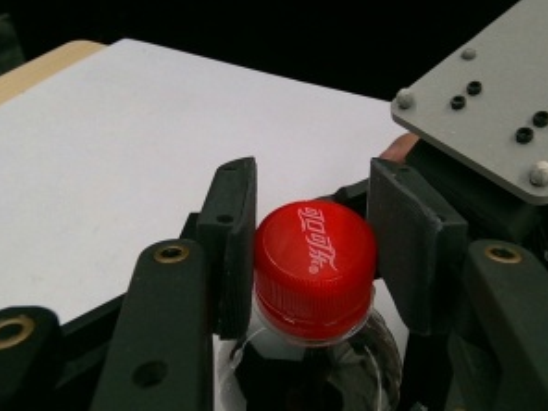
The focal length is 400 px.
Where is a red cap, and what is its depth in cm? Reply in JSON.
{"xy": [313, 236], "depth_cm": 10.4}
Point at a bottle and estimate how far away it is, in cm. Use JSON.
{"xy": [313, 324], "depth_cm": 9.6}
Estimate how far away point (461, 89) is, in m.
0.143
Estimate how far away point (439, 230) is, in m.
0.080
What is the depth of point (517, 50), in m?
0.138
